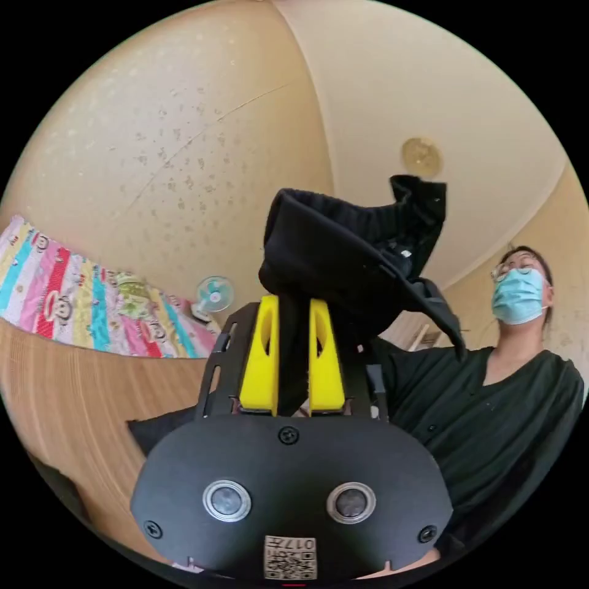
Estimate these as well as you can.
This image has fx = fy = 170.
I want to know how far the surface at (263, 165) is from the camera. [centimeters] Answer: 125.5
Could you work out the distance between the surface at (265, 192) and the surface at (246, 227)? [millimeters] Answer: 394
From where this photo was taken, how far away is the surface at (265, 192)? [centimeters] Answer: 146.8
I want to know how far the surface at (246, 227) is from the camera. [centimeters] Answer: 158.9
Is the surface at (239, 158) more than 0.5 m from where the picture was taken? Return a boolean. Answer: true
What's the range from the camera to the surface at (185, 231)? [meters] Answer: 1.165
